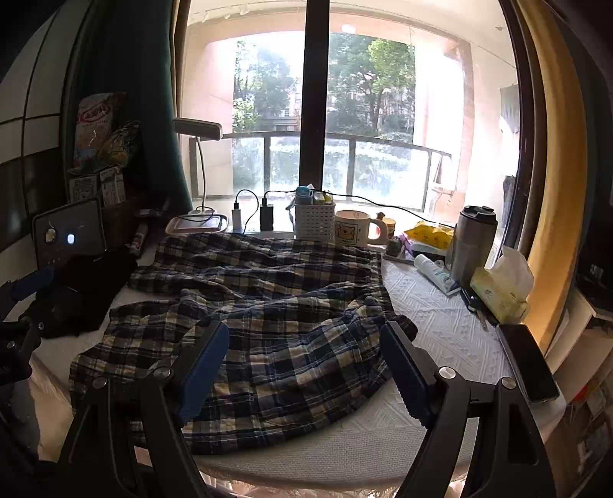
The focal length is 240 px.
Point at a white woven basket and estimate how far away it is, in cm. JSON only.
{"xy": [313, 218], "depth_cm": 54.5}
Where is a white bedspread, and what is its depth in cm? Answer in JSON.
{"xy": [369, 450], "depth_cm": 16.5}
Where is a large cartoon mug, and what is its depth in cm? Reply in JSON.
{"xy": [352, 225], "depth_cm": 56.1}
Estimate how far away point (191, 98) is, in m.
1.64
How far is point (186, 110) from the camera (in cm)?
168.8
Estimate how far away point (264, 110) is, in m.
1.78
